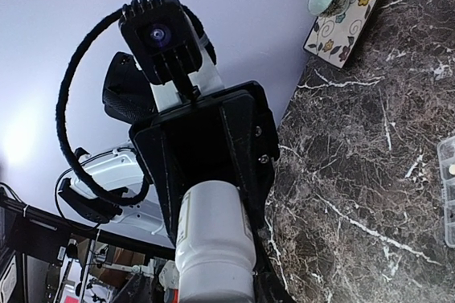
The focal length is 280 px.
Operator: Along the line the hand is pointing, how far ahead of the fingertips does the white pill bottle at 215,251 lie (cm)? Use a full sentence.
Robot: The gripper's remaining advance to be level with the white pill bottle at 215,251 is 0.7 centimetres.
